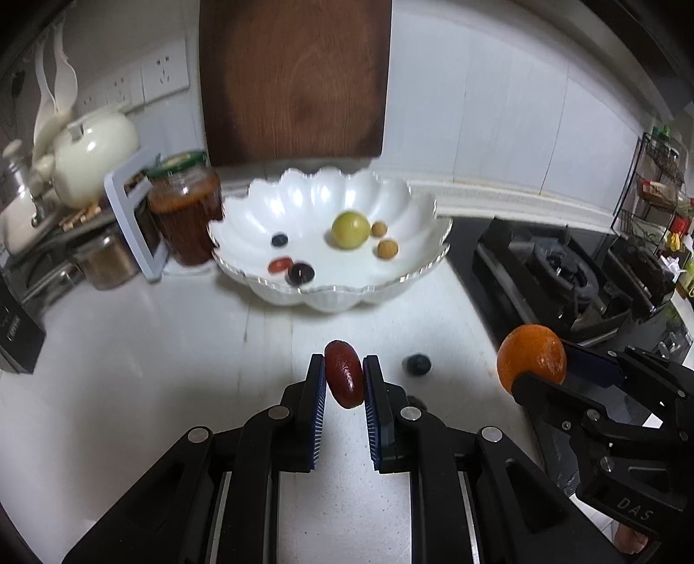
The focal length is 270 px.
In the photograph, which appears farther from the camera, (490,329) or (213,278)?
(213,278)

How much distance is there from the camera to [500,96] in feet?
1.028

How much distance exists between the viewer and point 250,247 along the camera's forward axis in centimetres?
32.6

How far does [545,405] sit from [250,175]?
47.3 centimetres

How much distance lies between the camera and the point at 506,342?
4.96 inches

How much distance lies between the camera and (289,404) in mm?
89

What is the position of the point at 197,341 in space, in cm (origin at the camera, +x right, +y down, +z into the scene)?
(-15.5, 4.9, 24.9)

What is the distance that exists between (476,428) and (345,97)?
42.2 centimetres

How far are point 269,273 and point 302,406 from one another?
0.783ft

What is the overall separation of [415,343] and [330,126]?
313mm

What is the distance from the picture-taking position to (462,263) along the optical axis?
0.339 metres

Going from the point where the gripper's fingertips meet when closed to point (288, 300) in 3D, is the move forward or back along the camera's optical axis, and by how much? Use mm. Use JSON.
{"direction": "forward", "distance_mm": 100}

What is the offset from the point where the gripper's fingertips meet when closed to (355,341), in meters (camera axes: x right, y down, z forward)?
(0.011, 0.011, 0.125)

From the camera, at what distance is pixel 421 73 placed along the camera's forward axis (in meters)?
0.295

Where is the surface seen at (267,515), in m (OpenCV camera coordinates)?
(-0.017, 0.049, 0.043)

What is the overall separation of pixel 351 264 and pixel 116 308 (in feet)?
1.110

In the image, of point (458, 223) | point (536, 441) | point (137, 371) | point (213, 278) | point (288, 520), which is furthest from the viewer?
point (458, 223)

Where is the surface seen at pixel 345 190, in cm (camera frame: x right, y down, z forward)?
(0.3, -16.6, 40.4)

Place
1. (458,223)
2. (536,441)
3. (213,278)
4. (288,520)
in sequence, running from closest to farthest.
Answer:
(288,520) < (536,441) < (213,278) < (458,223)

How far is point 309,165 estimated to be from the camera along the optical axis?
399 mm

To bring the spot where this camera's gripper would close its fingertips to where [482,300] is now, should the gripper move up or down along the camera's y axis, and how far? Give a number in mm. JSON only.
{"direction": "up", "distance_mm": 28}

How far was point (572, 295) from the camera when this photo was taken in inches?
9.25

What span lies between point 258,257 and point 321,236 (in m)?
0.091

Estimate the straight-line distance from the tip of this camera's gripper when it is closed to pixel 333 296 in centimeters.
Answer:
8.8

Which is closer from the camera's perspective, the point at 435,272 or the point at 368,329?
the point at 368,329

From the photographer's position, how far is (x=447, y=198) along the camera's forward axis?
456 mm

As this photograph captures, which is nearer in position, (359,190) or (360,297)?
(360,297)
